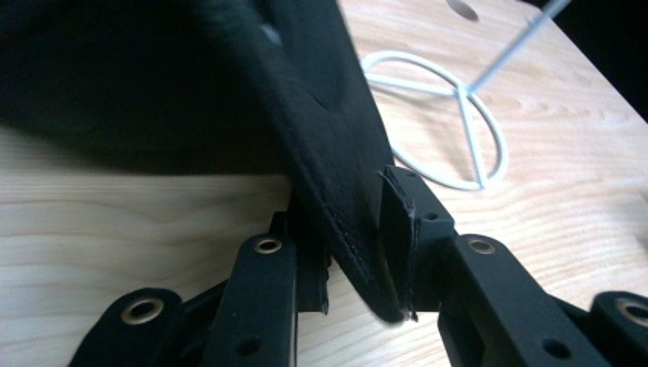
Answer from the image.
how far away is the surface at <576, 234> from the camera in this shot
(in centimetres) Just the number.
25.0
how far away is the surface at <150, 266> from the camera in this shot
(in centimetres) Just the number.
13.0
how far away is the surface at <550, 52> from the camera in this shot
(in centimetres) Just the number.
46.0
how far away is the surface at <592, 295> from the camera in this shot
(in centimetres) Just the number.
21.9
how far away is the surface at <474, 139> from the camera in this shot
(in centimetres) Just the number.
23.2
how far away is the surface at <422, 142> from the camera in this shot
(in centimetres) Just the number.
23.7
